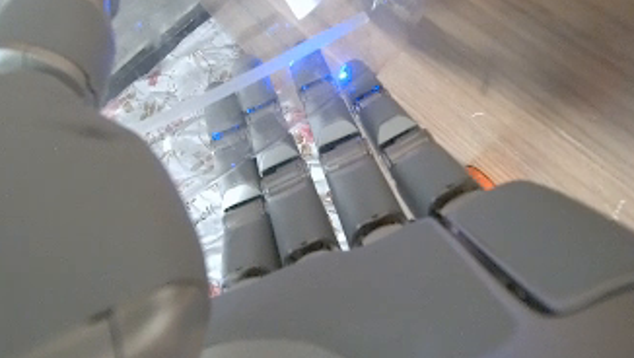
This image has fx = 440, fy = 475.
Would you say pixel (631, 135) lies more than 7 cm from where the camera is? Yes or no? yes
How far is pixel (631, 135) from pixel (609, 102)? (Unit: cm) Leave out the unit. 1.1
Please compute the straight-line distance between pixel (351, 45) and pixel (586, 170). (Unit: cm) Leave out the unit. 9.0
